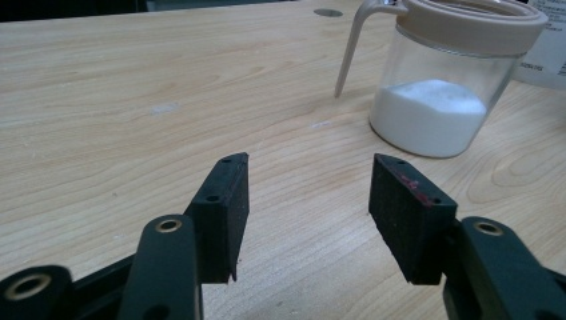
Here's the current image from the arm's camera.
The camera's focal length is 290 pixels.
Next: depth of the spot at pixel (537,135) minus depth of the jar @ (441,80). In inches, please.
Approximately 2.5 inches.
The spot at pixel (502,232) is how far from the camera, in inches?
Roughly 2.5 inches.
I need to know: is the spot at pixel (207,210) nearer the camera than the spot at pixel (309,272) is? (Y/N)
Y.
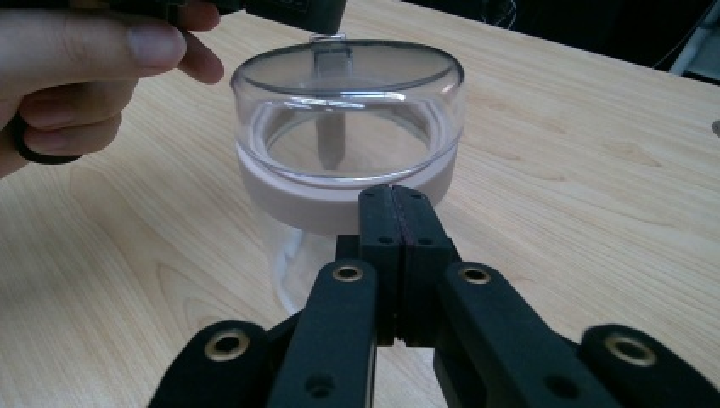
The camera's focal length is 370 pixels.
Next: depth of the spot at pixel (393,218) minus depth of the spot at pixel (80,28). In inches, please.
Approximately -1.0 inches.
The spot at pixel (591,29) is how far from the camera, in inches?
Roughly 50.1 inches.
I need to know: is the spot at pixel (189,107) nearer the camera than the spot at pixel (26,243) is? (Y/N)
N.
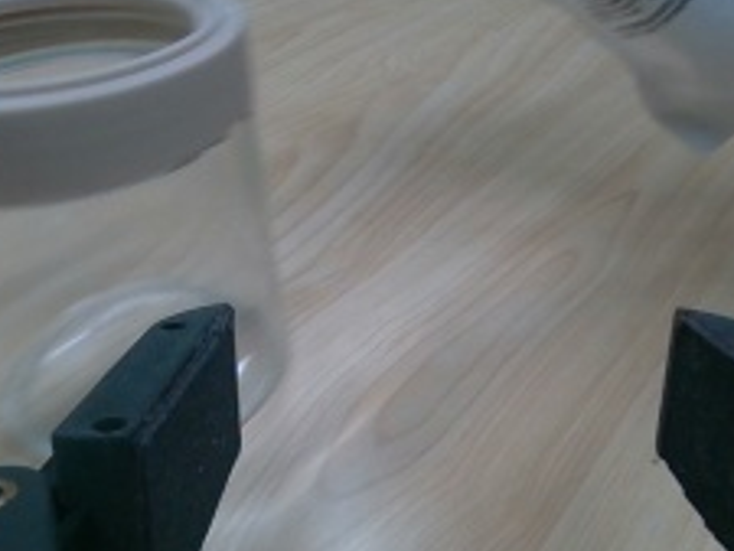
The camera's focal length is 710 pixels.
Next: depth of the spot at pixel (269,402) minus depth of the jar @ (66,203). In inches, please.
Approximately 2.3 inches.
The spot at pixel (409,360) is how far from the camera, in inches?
Roughly 7.8 inches.
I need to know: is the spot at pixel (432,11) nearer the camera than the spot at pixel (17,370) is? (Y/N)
N.
